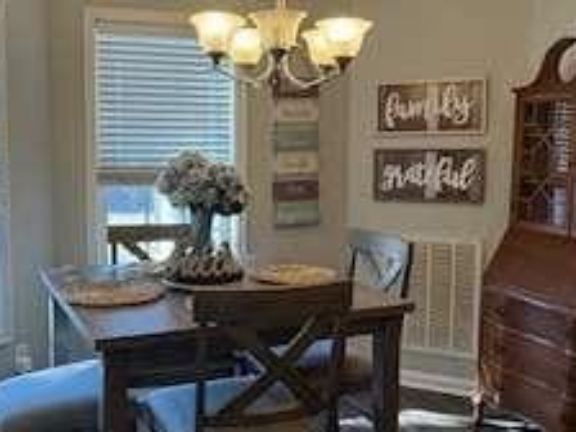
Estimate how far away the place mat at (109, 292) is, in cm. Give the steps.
Opposite edges: (64, 295), (165, 290)
Real size ≈ 36.2 cm
Apparent size = √((165 - 64)² + (295 - 290)²) = 101 px
Focal length ≈ 680 px
Depth = focal length · real size / apparent size = 680 · 36.2 / 101 = 243.7 cm
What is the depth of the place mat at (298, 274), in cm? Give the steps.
Opposite edges: (248, 275), (337, 275)
Real size ≈ 35.8 cm
Apparent size = 337 - 248 = 89 px
Depth = focal length · real size / apparent size = 680 · 35.8 / 89 = 273.5 cm
